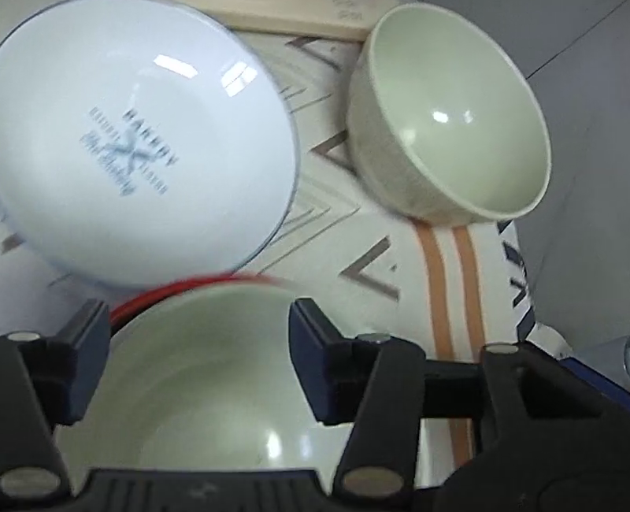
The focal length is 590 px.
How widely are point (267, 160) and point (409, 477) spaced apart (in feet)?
0.865

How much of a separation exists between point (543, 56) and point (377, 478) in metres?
1.018

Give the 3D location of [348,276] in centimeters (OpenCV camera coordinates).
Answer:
(2.0, 1.2, 34.4)

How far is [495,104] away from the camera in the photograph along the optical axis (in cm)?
39.0

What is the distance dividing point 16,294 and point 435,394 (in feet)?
0.710

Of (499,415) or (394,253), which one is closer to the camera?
(499,415)

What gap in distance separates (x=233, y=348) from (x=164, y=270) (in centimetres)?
7.7

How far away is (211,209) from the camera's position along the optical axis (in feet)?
1.024

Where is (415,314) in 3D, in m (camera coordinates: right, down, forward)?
(0.063, 0.037, 0.361)

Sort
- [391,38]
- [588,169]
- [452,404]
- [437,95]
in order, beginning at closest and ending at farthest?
[452,404] < [391,38] < [437,95] < [588,169]

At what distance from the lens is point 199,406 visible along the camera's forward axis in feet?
0.823

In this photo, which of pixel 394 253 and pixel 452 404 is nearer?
pixel 452 404

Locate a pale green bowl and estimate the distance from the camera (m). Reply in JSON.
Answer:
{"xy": [200, 387], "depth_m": 0.244}

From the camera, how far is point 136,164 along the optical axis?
0.972ft

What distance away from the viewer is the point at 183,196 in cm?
30.6

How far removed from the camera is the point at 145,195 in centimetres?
29.4

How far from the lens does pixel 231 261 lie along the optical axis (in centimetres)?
28.7

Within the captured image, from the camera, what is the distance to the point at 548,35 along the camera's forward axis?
86.3 cm

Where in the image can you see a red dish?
[152, 296]
